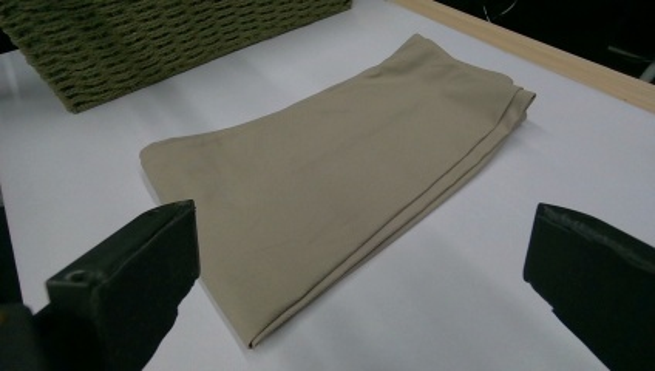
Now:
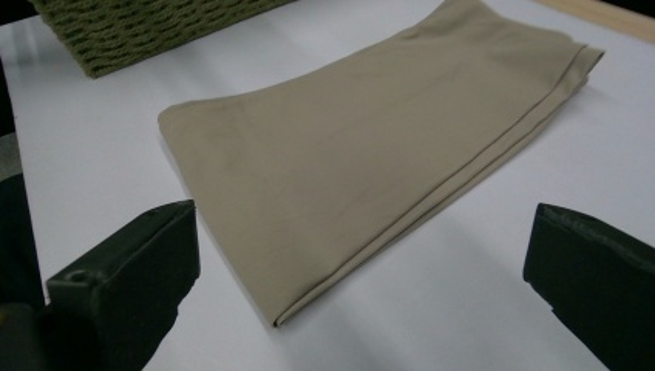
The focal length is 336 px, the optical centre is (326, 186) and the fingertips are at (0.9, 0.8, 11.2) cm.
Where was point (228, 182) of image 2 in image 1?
[207, 215]
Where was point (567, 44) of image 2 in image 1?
[508, 85]
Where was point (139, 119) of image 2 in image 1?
[121, 155]
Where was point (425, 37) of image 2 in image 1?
[387, 76]
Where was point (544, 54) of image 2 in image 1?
[489, 94]
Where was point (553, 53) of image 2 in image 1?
[496, 93]
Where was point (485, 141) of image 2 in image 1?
[439, 172]
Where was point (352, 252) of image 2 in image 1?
[320, 277]
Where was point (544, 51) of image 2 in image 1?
[488, 91]
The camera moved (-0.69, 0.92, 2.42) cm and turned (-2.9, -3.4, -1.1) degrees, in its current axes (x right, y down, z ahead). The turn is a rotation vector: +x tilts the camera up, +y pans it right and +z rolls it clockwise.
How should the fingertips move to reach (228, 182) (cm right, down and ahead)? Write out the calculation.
In image 1: (207, 215)
Lens distortion: small
With the camera's turn undone = (207, 215) rotated by (2.9, 3.4, 1.1) degrees = (229, 195)
Disparity in y = 195 - 182 = 13 px
Pixels from centre = 195 - 186 = 9 px
Depth = (focal length * move down - pixels from centre * move ahead) / disparity = (336 * 0.92 - 9 * 2.42) / 13 = (309.12 - 21.78) / 13 = 287.34 / 13 = 22.1 cm
Right of the camera = (x - centre x) * depth / focal length = (228 - 326) * 22.1 / 336 = -6.4 cm
Down from the camera = (y - centre y) * depth / focal length = (182 - 186) * 22.1 / 336 = -0.3 cm
Offset = (right, down, depth) - fingertips = (-6.4, -0.3, 22.1) - (0.9, 0.8, 11.2) = (-7.3, -1.1, 10.9) cm
Between the fingers? no
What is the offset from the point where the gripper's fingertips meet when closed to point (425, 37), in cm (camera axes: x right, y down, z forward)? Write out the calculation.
In image 1: (387, 76)
Lens distortion: small
With the camera's turn undone = (387, 76) rotated by (2.9, 3.4, 1.1) degrees = (412, 57)
Disparity in y = 57 - 37 = 20 px
Pixels from centre = 57 - 186 = -129 px
Depth = (focal length * move down - pixels from centre * move ahead) / disparity = (336 * 0.92 - (-129) * 2.42) / 20 = (309.12 - (-312.18)) / 20 = 621.3 / 20 = 31.1 cm
Right of the camera = (x - centre x) * depth / focal length = (425 - 326) * 31.1 / 336 = 9.2 cm
Down from the camera = (y - centre y) * depth / focal length = (37 - 186) * 31.1 / 336 = -13.8 cm
Offset = (right, down, depth) - fingertips = (9.2, -13.8, 31.1) - (0.9, 0.8, 11.2) = (8.3, -14.6, 19.9) cm
Between the fingers? no
